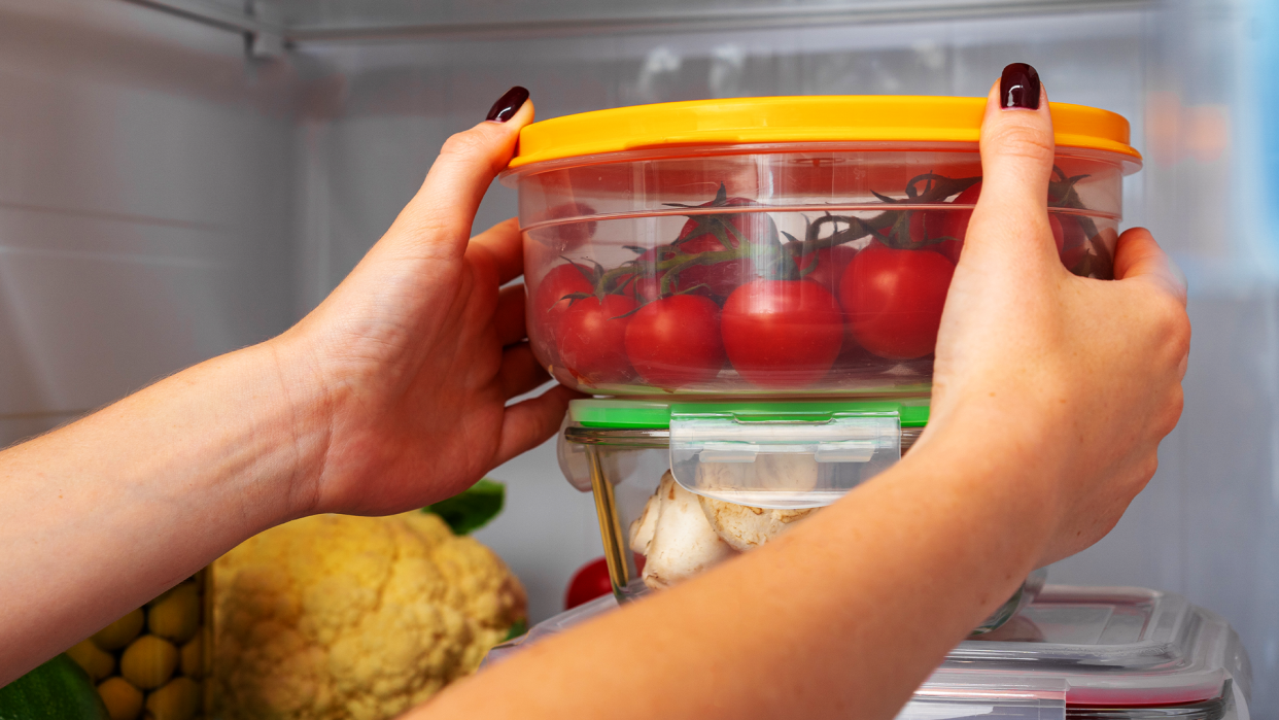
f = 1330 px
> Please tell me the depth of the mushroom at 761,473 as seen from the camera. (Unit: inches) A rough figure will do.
The mushroom at 761,473 sits about 18 in away.
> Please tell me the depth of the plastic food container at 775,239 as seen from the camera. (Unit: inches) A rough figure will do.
The plastic food container at 775,239 sits about 17 in away.
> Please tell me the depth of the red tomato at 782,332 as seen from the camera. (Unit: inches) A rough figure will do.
The red tomato at 782,332 sits about 17 in away.
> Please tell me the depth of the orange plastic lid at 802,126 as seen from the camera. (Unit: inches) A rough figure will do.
The orange plastic lid at 802,126 sits about 16 in away.
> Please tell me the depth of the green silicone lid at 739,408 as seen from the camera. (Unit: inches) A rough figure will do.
The green silicone lid at 739,408 sits about 18 in away.
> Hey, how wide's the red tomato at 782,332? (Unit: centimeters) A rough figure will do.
I'd say 4 cm.
